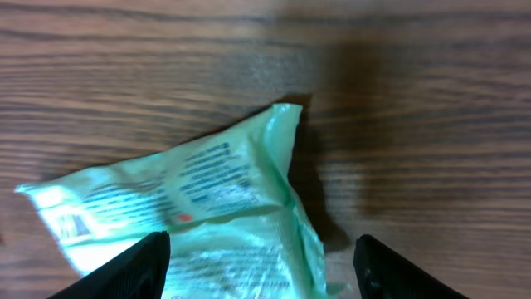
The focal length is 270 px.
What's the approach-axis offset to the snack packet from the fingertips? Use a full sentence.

In the gripper's forward direction, the gap from the tips to the snack packet measures 1.3 cm.

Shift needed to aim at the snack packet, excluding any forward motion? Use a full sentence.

Depth aside, aligning with the snack packet needs a move of 2.1 cm left and 1.5 cm up.

